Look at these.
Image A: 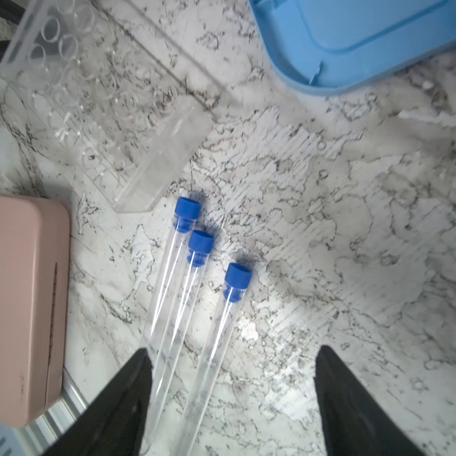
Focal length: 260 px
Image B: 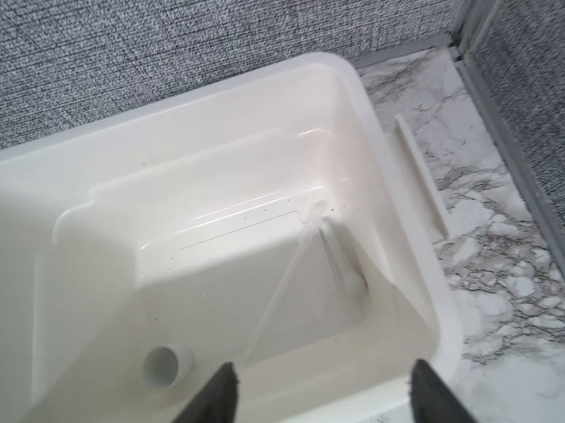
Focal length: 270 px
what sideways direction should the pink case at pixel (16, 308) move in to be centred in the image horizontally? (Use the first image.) Right.
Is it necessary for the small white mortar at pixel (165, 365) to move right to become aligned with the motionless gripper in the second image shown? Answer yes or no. Yes.
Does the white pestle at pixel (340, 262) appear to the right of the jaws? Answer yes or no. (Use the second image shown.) Yes.
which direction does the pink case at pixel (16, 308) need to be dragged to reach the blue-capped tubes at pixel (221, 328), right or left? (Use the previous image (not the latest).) Right.
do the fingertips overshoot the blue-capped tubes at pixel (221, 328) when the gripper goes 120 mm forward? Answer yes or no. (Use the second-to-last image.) Yes.
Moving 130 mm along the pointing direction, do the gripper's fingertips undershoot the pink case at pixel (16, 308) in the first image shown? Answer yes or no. No.
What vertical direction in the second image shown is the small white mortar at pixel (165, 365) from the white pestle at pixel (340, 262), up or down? Down.
